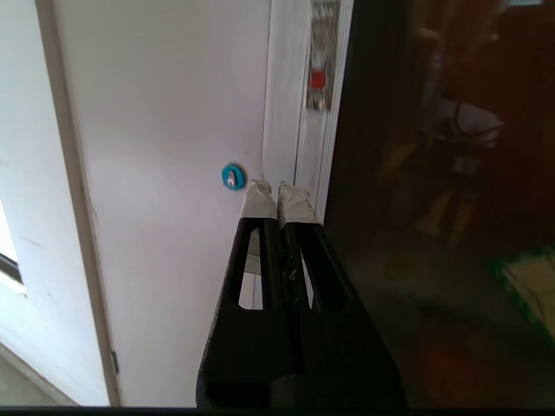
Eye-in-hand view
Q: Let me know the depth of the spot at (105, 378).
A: The spot at (105, 378) appears at a camera distance of 46.2 inches.
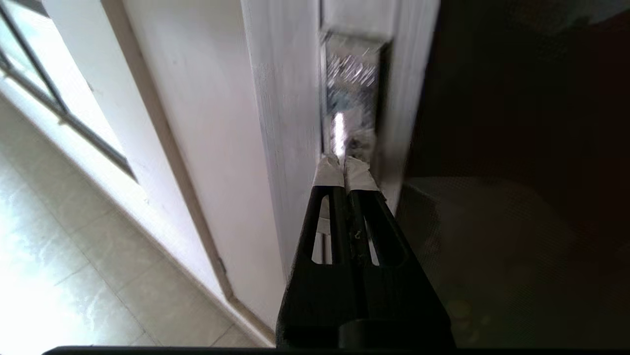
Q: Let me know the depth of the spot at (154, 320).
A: The spot at (154, 320) appears at a camera distance of 59.7 inches.
